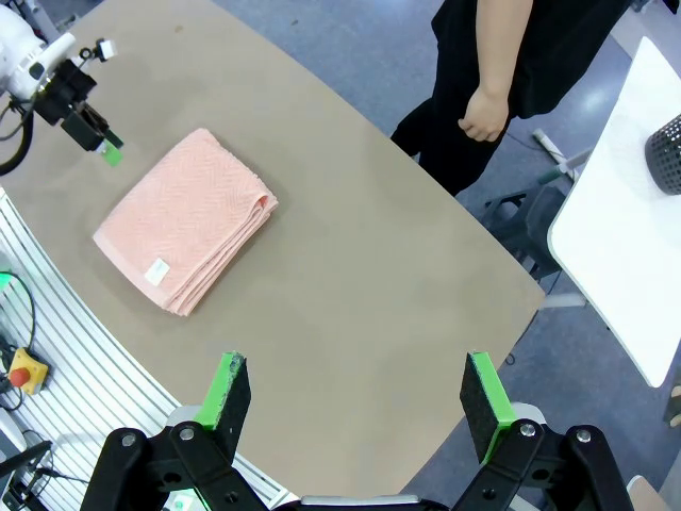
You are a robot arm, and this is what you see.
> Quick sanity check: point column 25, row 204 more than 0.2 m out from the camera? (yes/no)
Yes.
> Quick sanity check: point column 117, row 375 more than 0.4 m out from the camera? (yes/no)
Yes.
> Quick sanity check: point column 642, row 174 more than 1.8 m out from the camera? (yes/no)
No.
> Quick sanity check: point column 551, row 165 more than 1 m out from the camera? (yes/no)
Yes.
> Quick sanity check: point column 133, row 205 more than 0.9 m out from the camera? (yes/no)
No.
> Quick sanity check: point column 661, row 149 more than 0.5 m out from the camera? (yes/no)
Yes.
